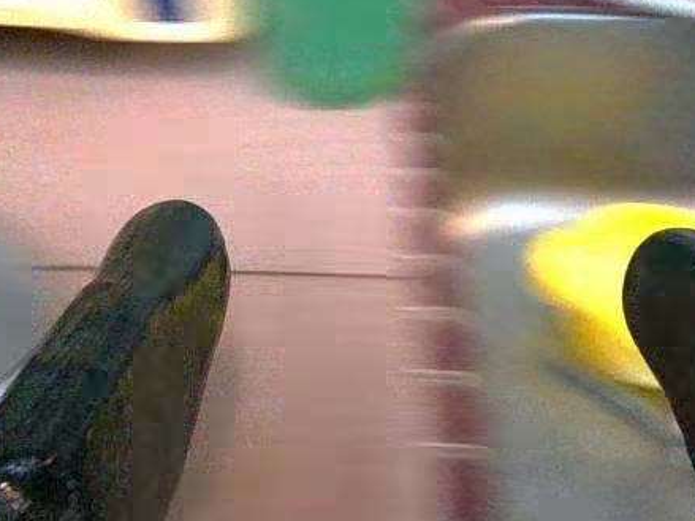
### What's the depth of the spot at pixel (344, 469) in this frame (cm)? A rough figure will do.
15 cm.

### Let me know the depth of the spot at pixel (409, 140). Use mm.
230 mm.

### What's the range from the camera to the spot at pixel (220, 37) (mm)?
224 mm.

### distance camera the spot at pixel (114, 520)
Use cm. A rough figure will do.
7 cm.

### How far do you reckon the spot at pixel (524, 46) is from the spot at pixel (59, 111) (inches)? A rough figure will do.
8 in.

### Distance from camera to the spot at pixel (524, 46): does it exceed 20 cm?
Yes.

